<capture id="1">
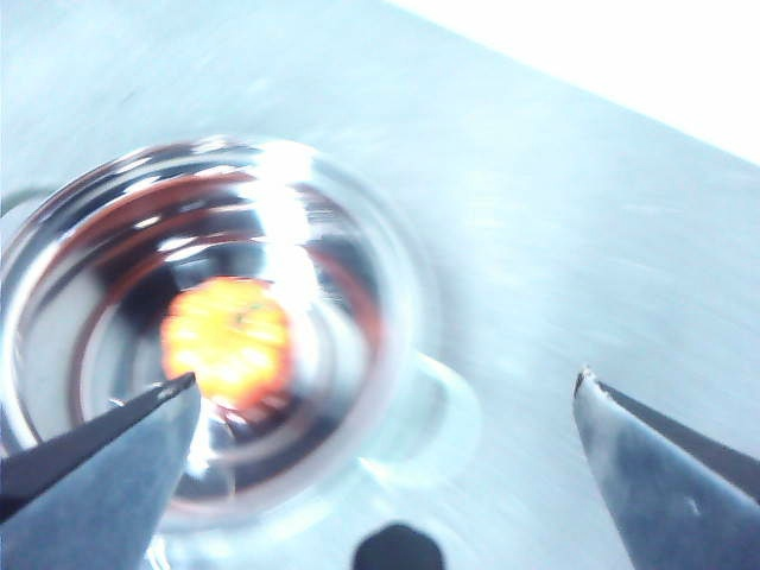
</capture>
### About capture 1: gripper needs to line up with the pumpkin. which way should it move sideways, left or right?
left

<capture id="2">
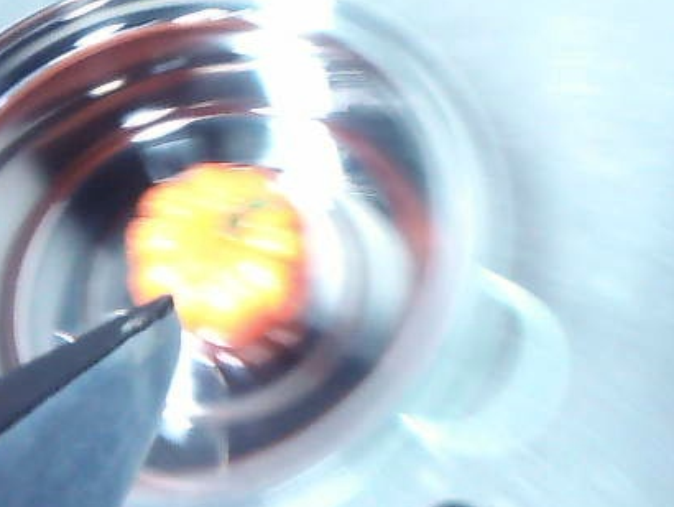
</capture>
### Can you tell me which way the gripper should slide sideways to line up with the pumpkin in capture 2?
left

